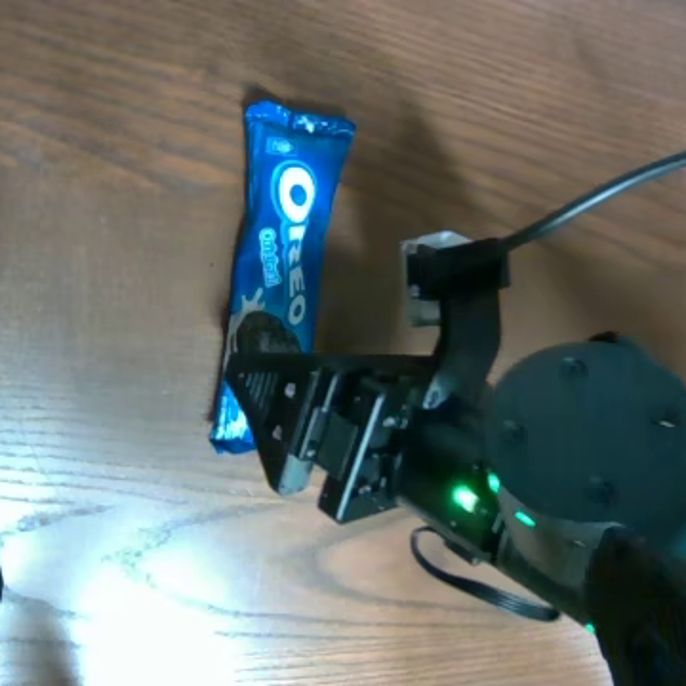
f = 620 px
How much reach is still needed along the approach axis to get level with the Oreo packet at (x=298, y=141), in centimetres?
around 29.0 cm
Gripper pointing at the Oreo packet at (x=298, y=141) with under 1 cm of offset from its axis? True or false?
false
